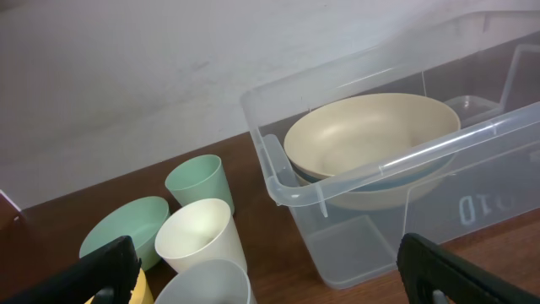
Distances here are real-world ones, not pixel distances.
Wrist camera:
(1) Judging from the image, how far is the spot at (267, 105) from the spot at (233, 98)?
Solution: ~0.203 m
(2) So which is further, the spot at (14, 78) or the spot at (380, 243)?
Solution: The spot at (14, 78)
(3) how far is the spot at (14, 78) from the spot at (506, 275) in real life
Solution: ~0.788 m
(4) Depth of the spot at (506, 275) from the viewer?
Solution: ~0.225 m
(5) Which is closest to the camera between the spot at (193, 106) and the spot at (267, 105)?
Solution: The spot at (267, 105)
(6) Measure how far the spot at (380, 243) and the spot at (193, 106) are from each other.
Solution: ~0.476 m
